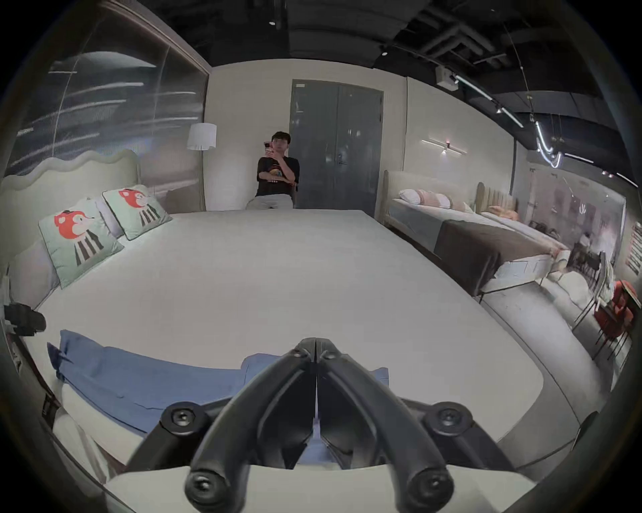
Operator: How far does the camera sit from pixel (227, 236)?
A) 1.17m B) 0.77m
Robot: B
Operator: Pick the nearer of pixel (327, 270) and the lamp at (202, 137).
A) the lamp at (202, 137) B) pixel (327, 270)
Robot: B
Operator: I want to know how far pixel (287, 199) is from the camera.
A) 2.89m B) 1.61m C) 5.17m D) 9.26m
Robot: B
